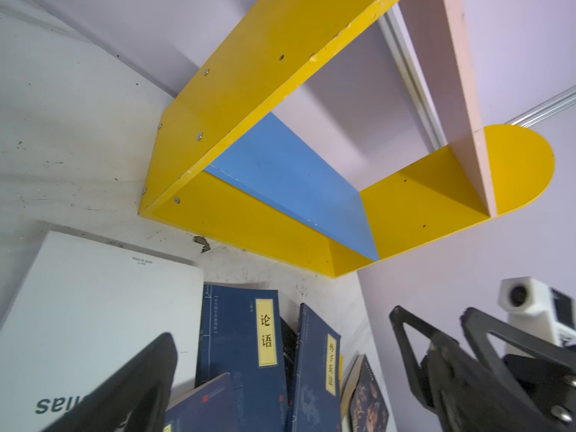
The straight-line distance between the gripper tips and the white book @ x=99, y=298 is 264 mm.
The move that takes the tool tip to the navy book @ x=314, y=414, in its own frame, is 19 mm right, 354 mm down and 149 mm forward.
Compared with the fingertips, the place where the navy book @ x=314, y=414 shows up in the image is lower.
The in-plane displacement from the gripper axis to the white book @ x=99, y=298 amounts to 205 mm left and 104 mm down.
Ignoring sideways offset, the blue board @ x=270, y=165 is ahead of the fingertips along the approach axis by 318 mm.
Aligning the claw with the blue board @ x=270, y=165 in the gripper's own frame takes 49 mm left and 36 mm down.
